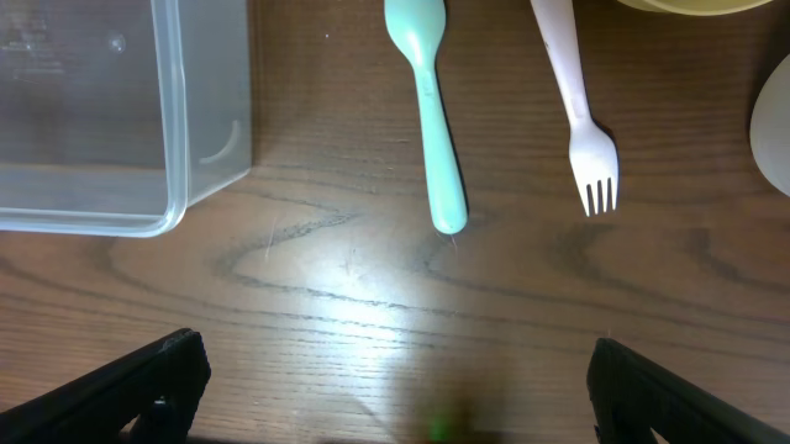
Query: fingertips to the pale fork at (x=594, y=152), forward component along the tool axis only?
Result: 15.5 centimetres.
Query: To get my fingers lined up with the pale fork at (x=594, y=152), which way and how far do I move sideways?
Result: Right: 11.6 centimetres.
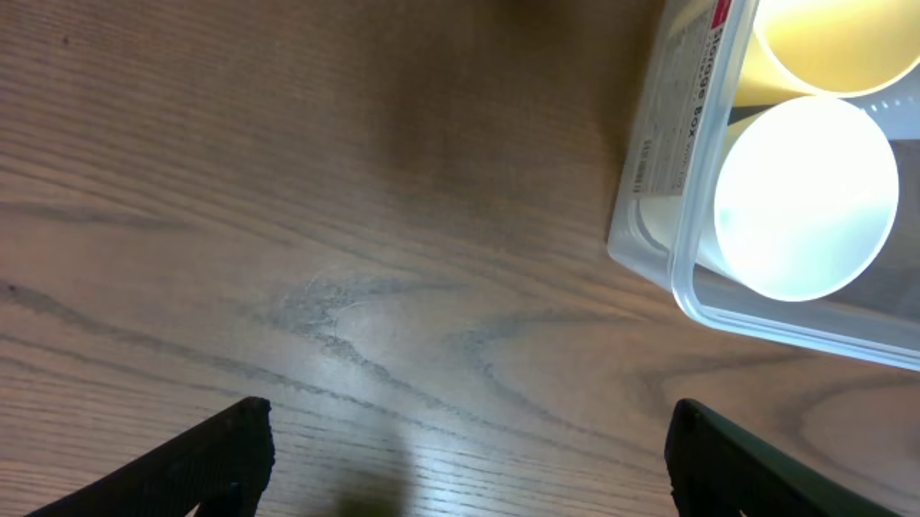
Query: fingertips to the yellow cup at (x=831, y=48), forward component along the tool axis only?
Result: 14.1 centimetres.
Query: To get my fingers lined up with the yellow cup at (x=831, y=48), which way and how far do I move sideways?
Result: Right: 15.3 centimetres.
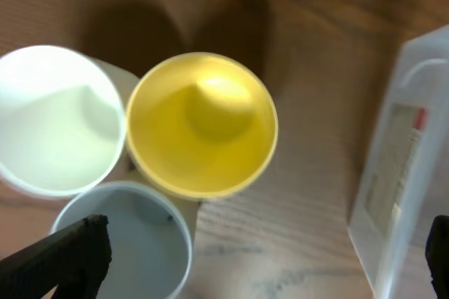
Query: fingertips to the yellow cup at (x=202, y=116), forward component along the tool axis only?
Result: 15.0 centimetres.
Query: To get my fingers lined up with the yellow cup at (x=202, y=116), which way and how far do I move sideways?
Result: Left: 4.6 centimetres.
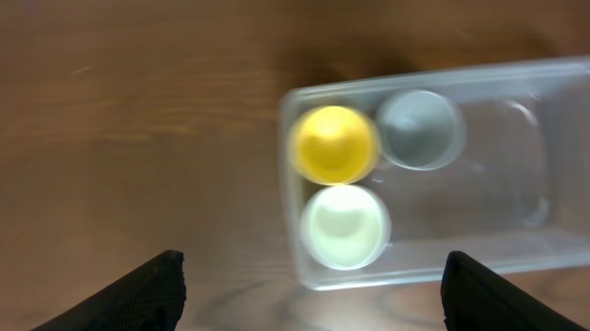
Query: fingertips to the white cup at (x=344, y=219), forward component along the tool axis only?
Result: 19.6 centimetres.
Query: To get my fingers lined up with the yellow cup at (x=332, y=136), which way and how far do I move sideways?
Result: Right: 2.3 centimetres.
